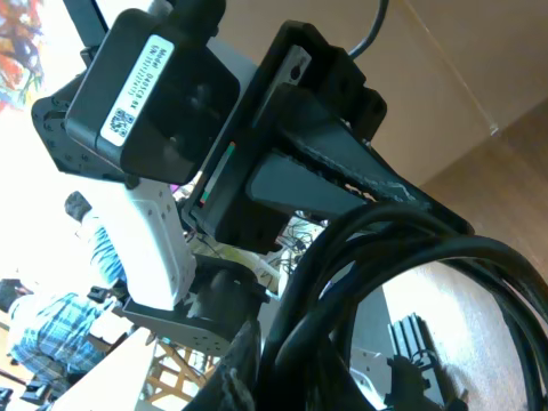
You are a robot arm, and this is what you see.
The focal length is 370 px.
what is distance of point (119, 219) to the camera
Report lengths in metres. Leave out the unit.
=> 0.30
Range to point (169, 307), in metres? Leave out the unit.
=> 0.38
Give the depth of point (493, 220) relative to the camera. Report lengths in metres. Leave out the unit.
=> 0.71
